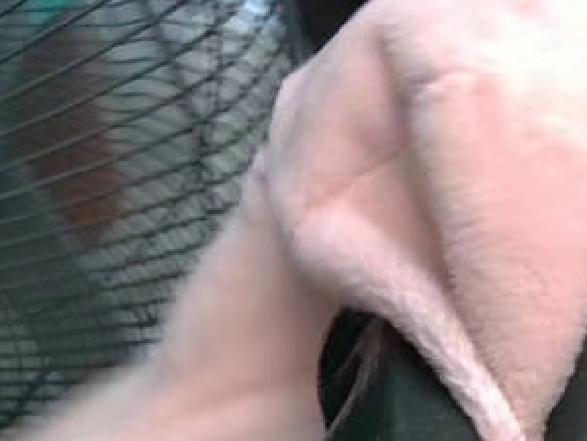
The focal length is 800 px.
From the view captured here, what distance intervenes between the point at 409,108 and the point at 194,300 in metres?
0.056

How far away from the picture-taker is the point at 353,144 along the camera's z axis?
0.079 m

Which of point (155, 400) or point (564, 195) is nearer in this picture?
point (564, 195)

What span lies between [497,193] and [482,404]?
0.018 metres

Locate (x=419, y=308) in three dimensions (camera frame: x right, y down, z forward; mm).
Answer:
(11, 7, 66)

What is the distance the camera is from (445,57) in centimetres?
7.2

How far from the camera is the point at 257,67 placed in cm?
25.2

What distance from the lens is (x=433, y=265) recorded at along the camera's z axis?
0.069 metres

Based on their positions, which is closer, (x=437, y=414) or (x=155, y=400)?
(x=437, y=414)

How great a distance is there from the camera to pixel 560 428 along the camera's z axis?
0.059 metres

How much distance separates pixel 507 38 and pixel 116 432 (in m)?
0.083

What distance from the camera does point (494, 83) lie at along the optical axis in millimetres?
69

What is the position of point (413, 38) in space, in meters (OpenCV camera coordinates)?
(0.012, -0.018, 0.077)

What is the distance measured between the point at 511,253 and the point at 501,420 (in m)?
0.014

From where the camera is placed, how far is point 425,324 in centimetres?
6.5

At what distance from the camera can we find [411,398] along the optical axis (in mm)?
62

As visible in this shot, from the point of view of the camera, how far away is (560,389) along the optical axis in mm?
62

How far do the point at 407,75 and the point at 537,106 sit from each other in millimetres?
13

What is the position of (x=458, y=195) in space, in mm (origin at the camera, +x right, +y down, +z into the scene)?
(14, -2, 67)

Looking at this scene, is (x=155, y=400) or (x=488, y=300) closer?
(x=488, y=300)

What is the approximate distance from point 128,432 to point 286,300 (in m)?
0.038
